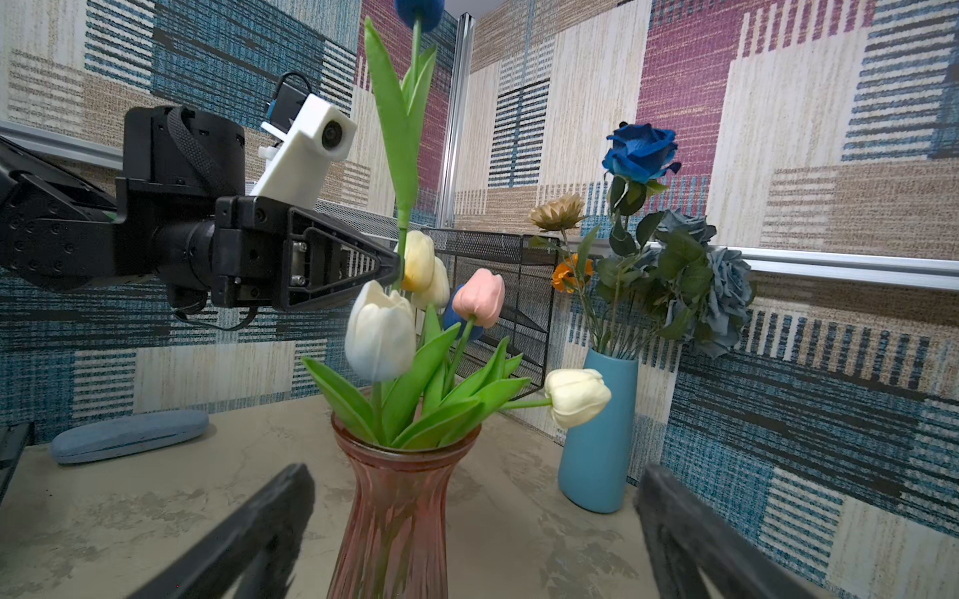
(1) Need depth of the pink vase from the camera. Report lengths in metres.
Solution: around 0.207 meters
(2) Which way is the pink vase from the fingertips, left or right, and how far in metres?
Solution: 0.049 meters left
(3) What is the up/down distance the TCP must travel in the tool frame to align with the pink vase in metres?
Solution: 0.143 meters down
